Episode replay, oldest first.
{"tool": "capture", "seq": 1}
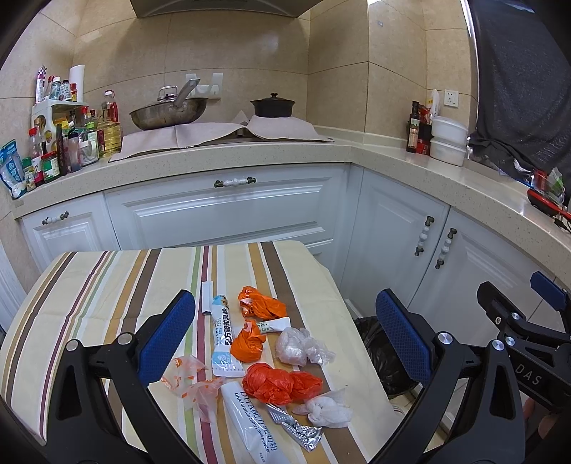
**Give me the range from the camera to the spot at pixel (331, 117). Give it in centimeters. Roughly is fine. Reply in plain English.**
I'd estimate 96 cm.

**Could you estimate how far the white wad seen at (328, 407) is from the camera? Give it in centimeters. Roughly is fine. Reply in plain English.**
Depth: 19 cm.

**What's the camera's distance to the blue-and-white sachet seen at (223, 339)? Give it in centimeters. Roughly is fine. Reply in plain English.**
27 cm.

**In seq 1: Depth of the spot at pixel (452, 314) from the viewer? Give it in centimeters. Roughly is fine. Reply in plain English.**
The camera is 44 cm from the spot at pixel (452, 314).

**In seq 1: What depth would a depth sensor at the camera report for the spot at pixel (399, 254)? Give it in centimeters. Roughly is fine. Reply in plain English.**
Approximately 62 cm.

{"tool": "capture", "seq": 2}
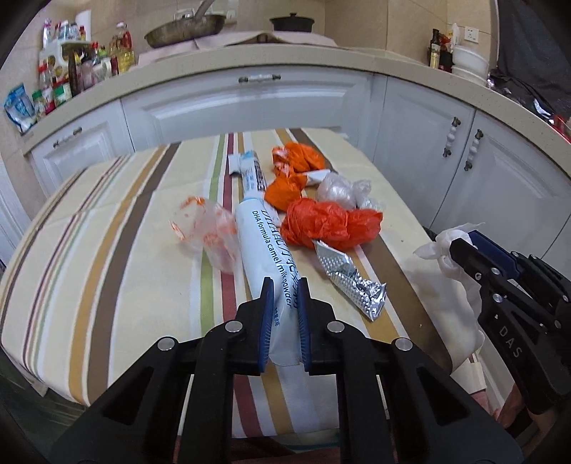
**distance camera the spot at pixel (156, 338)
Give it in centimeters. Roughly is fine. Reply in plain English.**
Its depth is about 14 cm.

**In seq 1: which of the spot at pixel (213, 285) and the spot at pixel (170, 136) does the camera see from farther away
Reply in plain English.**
Farther: the spot at pixel (170, 136)

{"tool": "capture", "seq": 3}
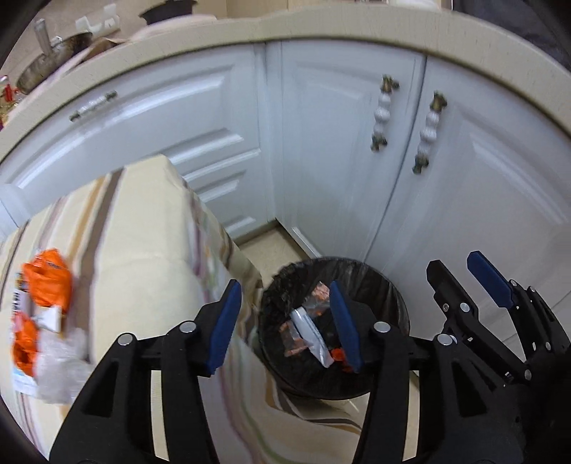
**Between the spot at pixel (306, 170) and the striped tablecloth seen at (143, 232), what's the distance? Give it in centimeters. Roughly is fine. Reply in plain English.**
Roughly 43 cm in a straight line.

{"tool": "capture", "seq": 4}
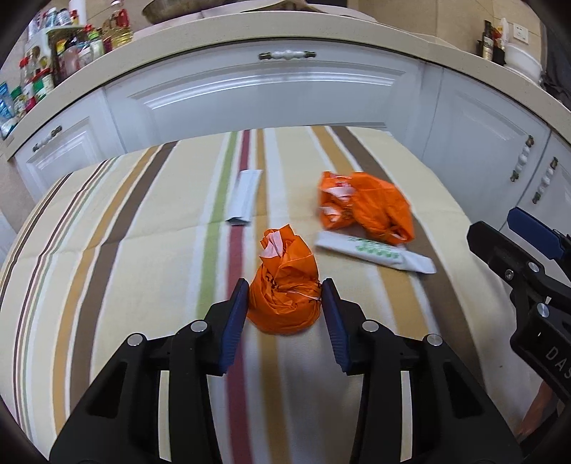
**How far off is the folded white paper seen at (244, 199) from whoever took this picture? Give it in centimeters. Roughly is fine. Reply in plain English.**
That's 20 cm.

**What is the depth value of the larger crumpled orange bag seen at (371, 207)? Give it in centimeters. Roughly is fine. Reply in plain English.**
Roughly 14 cm.

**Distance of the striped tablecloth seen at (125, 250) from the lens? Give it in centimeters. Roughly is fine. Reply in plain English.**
Depth: 17 cm.

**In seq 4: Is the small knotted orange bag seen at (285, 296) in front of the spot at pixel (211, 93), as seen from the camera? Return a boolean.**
true

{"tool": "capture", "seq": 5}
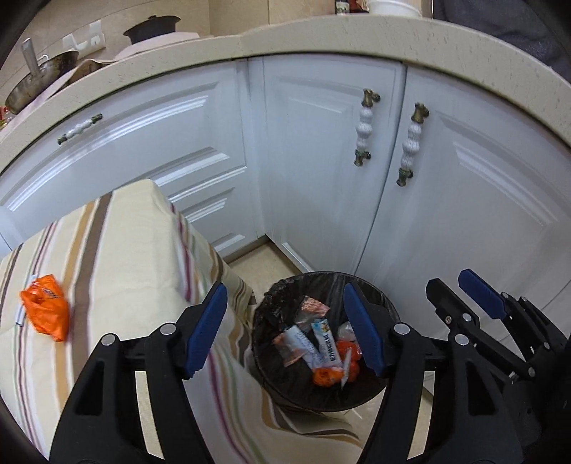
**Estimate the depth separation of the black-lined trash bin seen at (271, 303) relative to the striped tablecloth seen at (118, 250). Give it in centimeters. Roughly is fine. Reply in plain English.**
The black-lined trash bin seen at (271, 303) sits 21 cm further back.

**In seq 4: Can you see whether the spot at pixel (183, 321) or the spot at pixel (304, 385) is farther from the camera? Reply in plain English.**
The spot at pixel (183, 321).

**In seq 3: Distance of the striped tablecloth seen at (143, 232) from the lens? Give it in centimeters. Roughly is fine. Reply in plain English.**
Looks like 18 cm.

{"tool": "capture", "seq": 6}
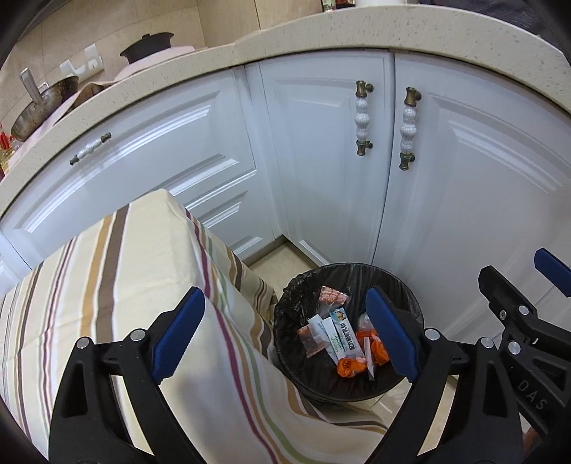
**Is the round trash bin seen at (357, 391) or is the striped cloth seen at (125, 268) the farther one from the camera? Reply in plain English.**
The round trash bin is the more distant one.

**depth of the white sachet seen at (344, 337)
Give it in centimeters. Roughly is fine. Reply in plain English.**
The camera is 38 cm from the white sachet seen at (344, 337).

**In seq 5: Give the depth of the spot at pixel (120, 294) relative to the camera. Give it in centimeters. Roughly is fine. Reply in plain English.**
15 cm, roughly.

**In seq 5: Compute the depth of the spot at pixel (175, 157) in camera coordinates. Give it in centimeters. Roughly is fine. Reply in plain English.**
Roughly 47 cm.

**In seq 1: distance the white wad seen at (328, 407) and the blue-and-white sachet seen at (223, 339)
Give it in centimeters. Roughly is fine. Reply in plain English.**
Estimated: 17 cm.

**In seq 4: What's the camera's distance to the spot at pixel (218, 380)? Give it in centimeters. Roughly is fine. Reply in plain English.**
Looks like 10 cm.

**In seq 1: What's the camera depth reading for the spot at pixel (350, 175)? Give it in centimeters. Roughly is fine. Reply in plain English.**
Its depth is about 76 cm.

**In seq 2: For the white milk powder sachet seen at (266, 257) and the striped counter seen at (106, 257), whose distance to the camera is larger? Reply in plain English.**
I'd go with the striped counter.

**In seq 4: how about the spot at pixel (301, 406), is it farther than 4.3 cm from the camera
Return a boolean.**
true

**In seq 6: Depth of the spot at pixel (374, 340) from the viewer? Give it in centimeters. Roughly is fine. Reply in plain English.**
Approximately 36 cm.

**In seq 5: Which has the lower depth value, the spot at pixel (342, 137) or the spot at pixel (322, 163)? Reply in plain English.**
It's the spot at pixel (342, 137).

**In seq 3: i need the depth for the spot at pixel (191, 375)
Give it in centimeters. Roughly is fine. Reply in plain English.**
It's 5 cm away.

